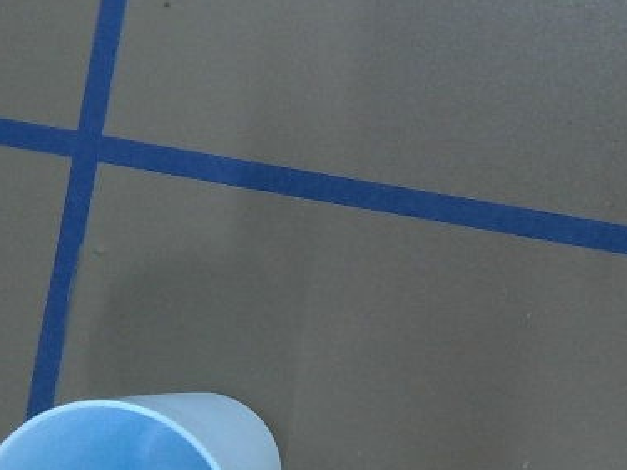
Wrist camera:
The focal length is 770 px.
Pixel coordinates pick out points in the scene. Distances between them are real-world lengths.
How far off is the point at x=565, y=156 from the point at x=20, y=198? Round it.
20 cm
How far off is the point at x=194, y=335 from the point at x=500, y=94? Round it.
14 cm
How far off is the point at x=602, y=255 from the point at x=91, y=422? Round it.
18 cm
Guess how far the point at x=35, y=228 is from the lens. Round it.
30 cm
